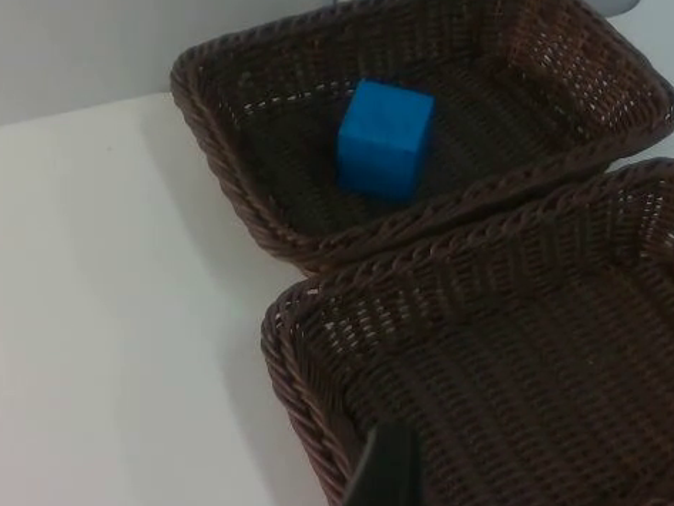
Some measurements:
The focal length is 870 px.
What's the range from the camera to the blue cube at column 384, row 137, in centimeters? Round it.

52

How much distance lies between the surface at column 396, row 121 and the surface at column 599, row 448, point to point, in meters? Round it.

0.22

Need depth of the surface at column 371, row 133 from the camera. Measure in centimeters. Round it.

53

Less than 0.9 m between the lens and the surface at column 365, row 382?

yep

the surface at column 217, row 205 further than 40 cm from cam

yep

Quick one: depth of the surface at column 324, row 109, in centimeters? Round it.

62

